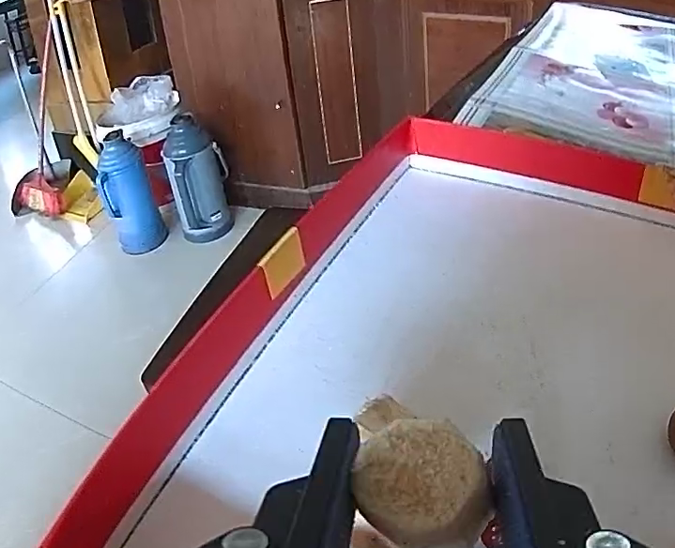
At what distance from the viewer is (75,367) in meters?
1.317

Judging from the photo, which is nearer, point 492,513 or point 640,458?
point 492,513

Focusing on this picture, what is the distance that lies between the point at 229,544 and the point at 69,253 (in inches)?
73.42

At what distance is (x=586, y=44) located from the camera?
0.501 m

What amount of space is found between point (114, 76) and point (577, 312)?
1987 millimetres

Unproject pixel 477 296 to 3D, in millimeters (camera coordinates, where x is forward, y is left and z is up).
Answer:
(222, -55, -9)

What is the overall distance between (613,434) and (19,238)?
211.3 cm

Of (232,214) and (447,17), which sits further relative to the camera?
(232,214)

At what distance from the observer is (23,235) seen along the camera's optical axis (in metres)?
1.880

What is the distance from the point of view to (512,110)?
36.8cm

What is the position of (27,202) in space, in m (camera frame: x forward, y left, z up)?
(1.973, 1.193, 0.276)

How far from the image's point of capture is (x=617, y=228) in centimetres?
25.1

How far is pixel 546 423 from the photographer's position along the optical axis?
0.562 ft

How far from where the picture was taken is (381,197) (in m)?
0.280

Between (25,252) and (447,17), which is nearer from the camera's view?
(447,17)

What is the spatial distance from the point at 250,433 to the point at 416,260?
105 mm

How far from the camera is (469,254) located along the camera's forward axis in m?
0.243

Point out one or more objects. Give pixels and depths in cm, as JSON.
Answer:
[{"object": "red-rimmed white tray", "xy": [278, 261], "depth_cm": 21.2}, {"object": "tan hexagonal chunk", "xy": [421, 488], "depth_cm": 9.9}]
